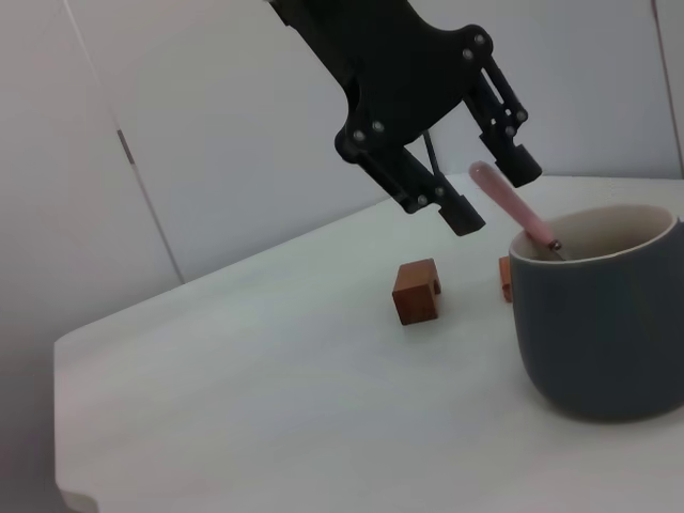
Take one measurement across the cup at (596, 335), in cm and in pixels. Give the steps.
True size ≈ 11.2 cm
Opposite edges: (596, 208), (596, 418)
Size in the image = 418 - 208 = 210 px
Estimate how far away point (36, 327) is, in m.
0.808
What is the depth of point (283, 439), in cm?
39.6
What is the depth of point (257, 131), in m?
0.868
